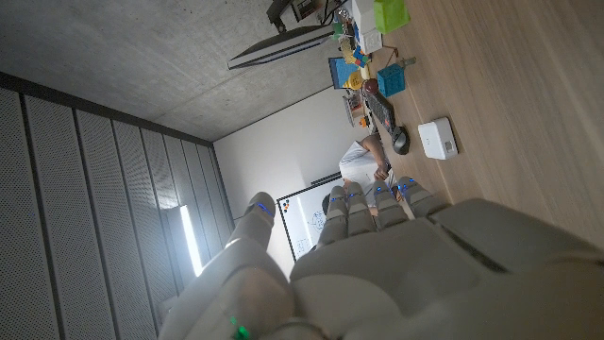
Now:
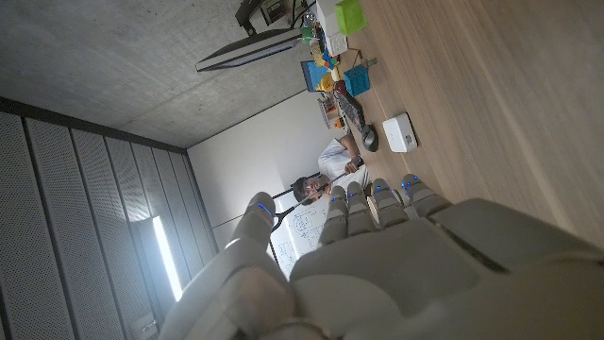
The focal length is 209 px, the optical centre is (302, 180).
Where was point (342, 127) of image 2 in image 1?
[367, 125]
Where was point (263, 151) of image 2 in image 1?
[286, 147]
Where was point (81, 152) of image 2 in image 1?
[120, 142]
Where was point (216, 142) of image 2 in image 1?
[240, 136]
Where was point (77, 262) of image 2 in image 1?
[115, 243]
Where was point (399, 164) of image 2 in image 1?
[433, 171]
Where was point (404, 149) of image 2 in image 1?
[442, 156]
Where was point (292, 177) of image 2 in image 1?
[313, 174]
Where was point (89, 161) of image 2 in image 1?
[126, 150]
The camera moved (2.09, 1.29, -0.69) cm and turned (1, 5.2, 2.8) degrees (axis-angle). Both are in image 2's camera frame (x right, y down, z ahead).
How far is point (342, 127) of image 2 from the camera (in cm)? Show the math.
Same point in image 1: (367, 125)
Lens distortion: small
Corrected for the turn = (367, 125) rotated by (-1, -5.2, -2.8) degrees = (344, 128)
Parallax in x = 344 - 342 = 2 px, too small to triangulate
Depth ≈ 212.1 cm
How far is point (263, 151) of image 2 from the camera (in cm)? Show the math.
Same point in image 1: (286, 147)
Lens distortion: small
Corrected for the turn = (286, 147) rotated by (-1, -5.2, -2.8) degrees = (265, 152)
Parallax in x = 265 - 263 = 2 px, too small to triangulate
Depth ≈ 225.9 cm
